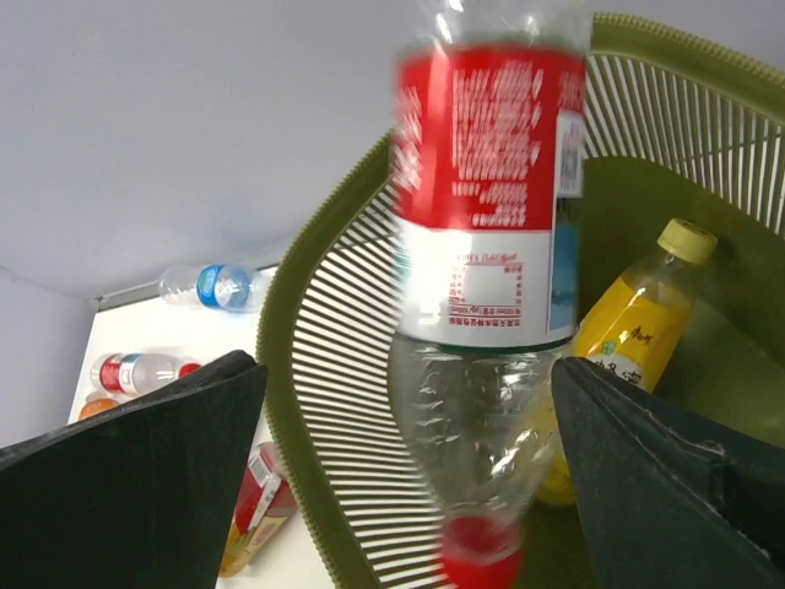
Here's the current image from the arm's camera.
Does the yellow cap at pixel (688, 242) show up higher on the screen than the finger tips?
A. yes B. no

A

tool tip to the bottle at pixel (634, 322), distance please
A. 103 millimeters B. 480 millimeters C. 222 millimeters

C

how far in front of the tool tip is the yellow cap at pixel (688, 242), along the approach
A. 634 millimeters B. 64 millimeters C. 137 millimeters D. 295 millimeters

C

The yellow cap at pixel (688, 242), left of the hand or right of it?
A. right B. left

A

